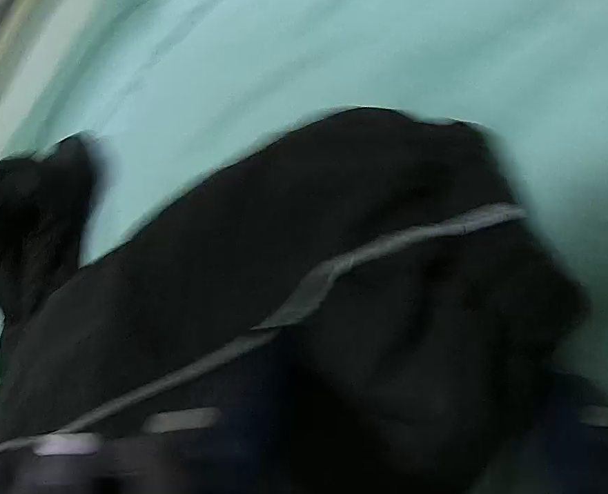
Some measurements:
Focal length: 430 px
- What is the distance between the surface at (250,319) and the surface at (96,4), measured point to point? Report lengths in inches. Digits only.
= 30.6
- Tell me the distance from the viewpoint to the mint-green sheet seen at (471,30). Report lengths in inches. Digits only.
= 5.8
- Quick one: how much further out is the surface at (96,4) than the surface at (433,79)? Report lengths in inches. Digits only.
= 18.5
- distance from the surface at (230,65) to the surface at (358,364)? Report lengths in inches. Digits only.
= 9.6
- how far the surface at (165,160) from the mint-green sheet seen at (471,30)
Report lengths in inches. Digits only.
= 8.6
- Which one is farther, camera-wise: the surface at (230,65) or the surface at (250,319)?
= surface at (230,65)
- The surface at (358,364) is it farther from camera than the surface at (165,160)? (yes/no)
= no
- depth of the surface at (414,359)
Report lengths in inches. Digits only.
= 3.7
